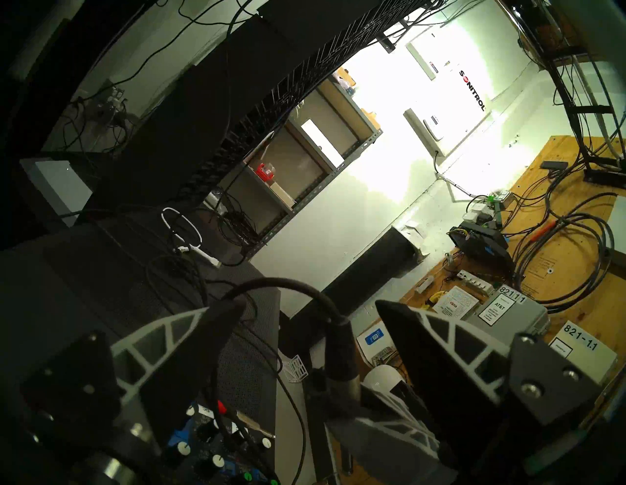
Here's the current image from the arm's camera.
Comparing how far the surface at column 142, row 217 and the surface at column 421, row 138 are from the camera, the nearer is the surface at column 142, row 217.
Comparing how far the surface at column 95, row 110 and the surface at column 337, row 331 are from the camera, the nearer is the surface at column 337, row 331.
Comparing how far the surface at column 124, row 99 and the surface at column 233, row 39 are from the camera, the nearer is the surface at column 233, row 39.
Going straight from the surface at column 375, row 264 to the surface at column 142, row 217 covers 156.9cm.
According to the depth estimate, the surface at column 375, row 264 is 172.2cm from the camera.
